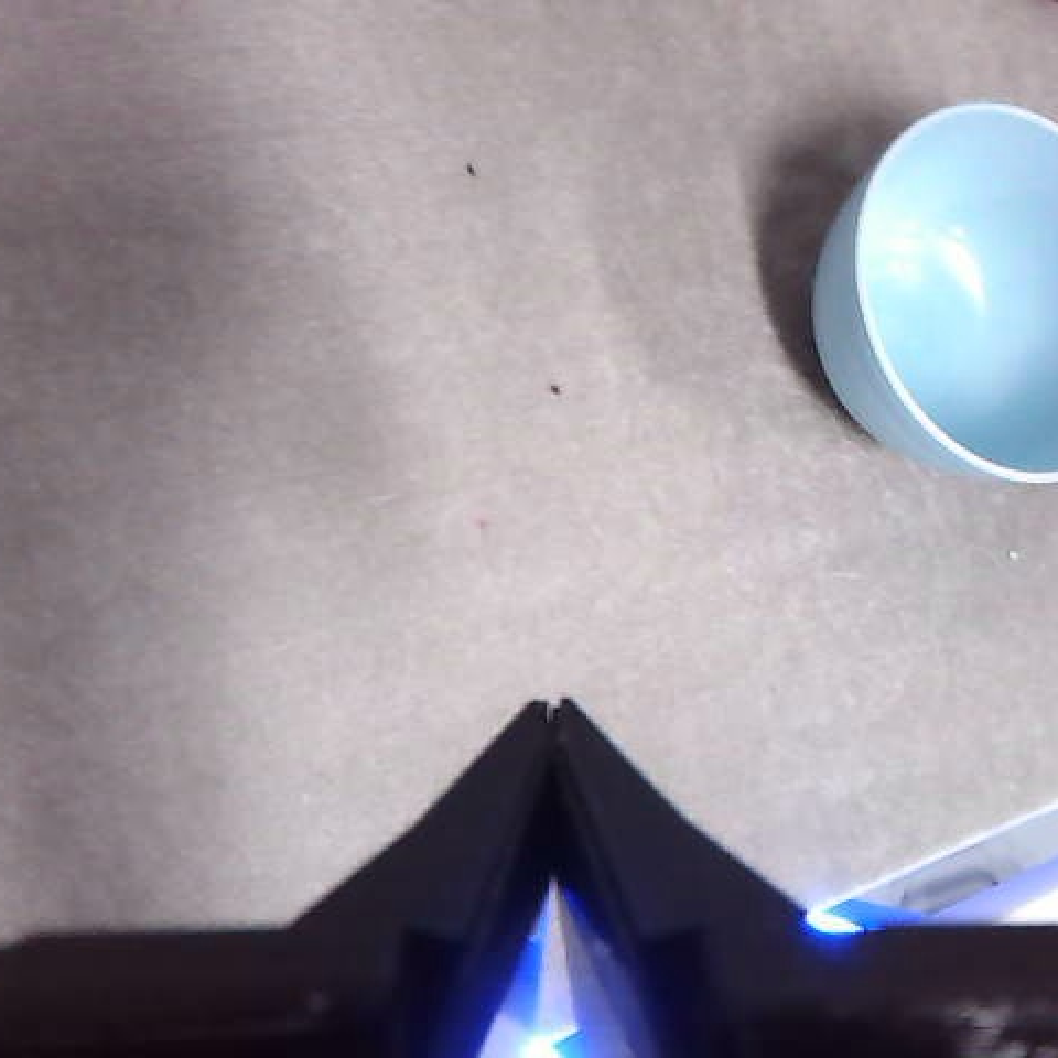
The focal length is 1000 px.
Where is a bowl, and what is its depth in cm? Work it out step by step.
Location: (990, 292)
Opposite edges: (958, 473), (1029, 114)
Size in pixels = sqrt((1029 - 958)^2 + (473 - 114)^2) = 366 px
True size: about 12.0 cm
Distance from the camera = focal length * true size / size in pixels = 1000 * 12.0 / 366 = 32.8 cm
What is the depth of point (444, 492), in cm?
29.8
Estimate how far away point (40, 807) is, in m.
0.25
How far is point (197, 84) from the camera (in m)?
0.29
